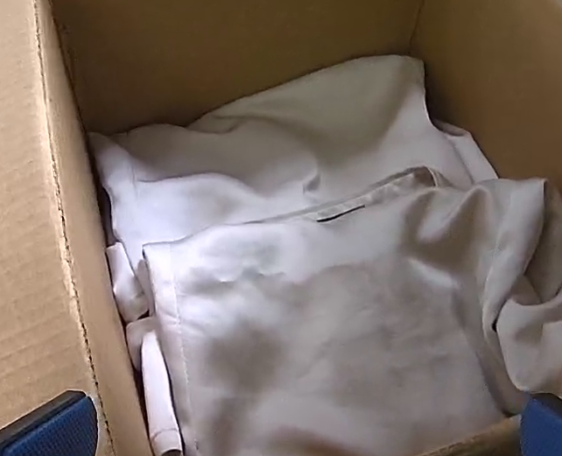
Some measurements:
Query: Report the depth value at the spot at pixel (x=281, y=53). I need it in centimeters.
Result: Roughly 38.4 centimeters
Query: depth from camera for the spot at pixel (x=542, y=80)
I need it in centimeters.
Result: Roughly 30.6 centimeters
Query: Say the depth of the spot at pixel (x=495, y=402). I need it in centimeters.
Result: Roughly 28.8 centimeters
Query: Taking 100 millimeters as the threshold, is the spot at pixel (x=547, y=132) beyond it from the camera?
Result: Yes
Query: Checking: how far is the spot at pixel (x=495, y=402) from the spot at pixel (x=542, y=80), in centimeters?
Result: Roughly 16.0 centimeters
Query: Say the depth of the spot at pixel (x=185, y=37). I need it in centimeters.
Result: Roughly 35.7 centimeters
